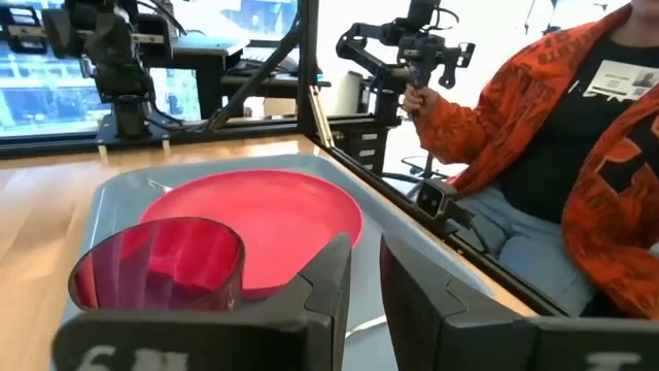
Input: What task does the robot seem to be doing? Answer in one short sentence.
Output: It seems to be handling tableware on a tray.
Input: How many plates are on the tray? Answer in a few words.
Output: One plate.
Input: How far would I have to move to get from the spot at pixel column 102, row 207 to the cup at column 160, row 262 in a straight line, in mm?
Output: 279
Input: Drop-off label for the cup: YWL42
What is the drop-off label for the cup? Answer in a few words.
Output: YWL42
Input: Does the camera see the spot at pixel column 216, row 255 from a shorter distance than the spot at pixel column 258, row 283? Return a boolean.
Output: true
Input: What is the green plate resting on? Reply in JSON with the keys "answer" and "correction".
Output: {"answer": "a grey tray", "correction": "the plate is pinkish red, not green"}
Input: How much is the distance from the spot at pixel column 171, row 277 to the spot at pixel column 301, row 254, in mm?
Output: 194
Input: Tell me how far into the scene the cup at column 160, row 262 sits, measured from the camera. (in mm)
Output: 245
